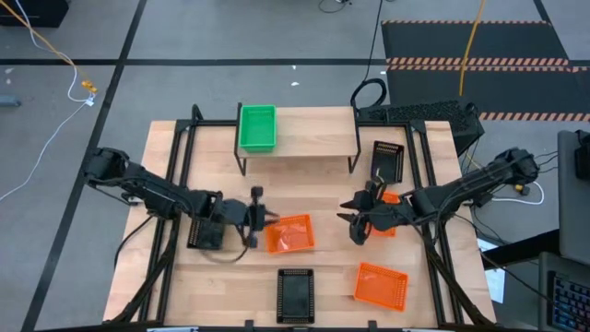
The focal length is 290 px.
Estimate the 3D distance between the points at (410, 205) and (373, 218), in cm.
10.8
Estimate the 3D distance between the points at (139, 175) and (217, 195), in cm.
19.8
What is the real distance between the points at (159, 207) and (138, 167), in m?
0.231
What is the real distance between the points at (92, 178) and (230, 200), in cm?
31.7
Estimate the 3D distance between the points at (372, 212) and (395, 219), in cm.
10.0
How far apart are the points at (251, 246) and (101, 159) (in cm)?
43.9
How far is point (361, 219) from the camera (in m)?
0.792
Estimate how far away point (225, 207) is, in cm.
74.3
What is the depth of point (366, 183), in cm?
83.8
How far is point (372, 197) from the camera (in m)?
0.766
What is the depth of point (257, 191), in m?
0.865
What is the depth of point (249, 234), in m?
0.867
